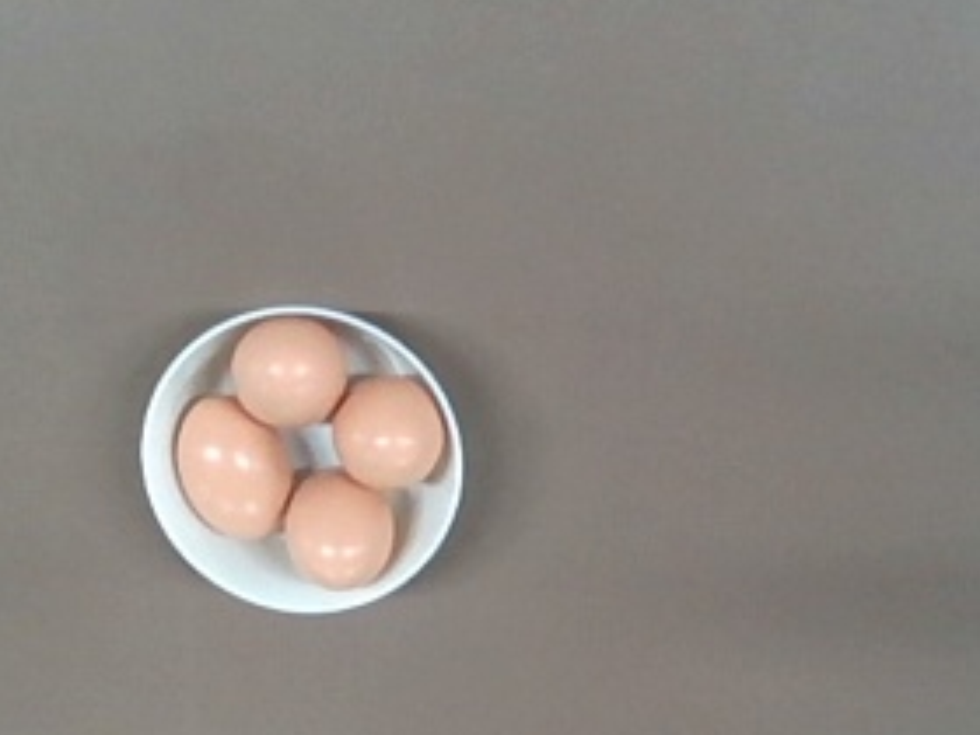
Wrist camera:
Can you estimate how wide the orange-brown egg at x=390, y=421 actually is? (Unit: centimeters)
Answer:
4 centimeters
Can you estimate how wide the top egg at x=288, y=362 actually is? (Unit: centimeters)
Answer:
4 centimeters
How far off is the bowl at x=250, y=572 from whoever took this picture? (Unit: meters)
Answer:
0.53 meters
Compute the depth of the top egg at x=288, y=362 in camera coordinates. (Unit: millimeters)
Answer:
483 millimeters
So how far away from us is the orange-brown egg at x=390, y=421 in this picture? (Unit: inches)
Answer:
19 inches
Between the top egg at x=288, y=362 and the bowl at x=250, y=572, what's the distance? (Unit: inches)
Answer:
4 inches
